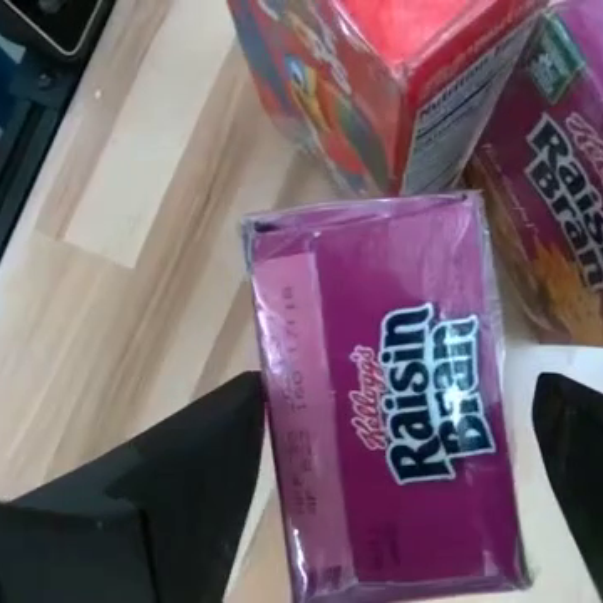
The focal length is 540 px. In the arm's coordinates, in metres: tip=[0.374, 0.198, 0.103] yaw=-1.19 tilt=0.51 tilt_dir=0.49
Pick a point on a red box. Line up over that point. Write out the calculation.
Red box: pixel (381, 72)
Where the gripper would land: (399, 396)
Error right in the picture ≈ -0.003 m
Error up in the picture ≈ 0.057 m
Picture right, in the arm's axes = (cos(yaw), sin(yaw)) = (cos(-1.19), sin(-1.19)) = (0.372, -0.928)
Picture up, in the arm's axes = (-sin(yaw), cos(yaw)) = (0.928, 0.372)
Move = error right · picture right + error up · picture up = -0.003 · (0.372, -0.928) + 0.057 · (0.928, 0.372) = (0.052, 0.024) m
Target = tip + move = (0.374, 0.198) + (0.052, 0.024) = (0.426, 0.222) m
Length of the move = √(0.052² + 0.024²) = 0.057 m
Lined up already (within 0.02 m)? 0.057 ≥ 0.02, so no
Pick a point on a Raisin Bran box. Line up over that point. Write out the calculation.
Raisin Bran box: pixel (372, 268)
Where the gripper would land: (399, 396)
Error right in the picture ≈ -0.005 m
Error up in the picture ≈ 0.022 m
Picture right, in the arm's axes = (cos(yaw), sin(yaw)) = (cos(-1.19), sin(-1.19)) = (0.372, -0.928)
Picture up, in the arm's axes = (-sin(yaw), cos(yaw)) = (0.928, 0.372)
Move = error right · picture right + error up · picture up = -0.005 · (0.372, -0.928) + 0.022 · (0.928, 0.372) = (0.019, 0.013) m
Target = tip + move = (0.374, 0.198) + (0.019, 0.013) = (0.393, 0.211) m
Length of the move = √(0.019² + 0.013²) = 0.023 m
Lined up already (within 0.02 m)? 0.023 ≥ 0.02, so no
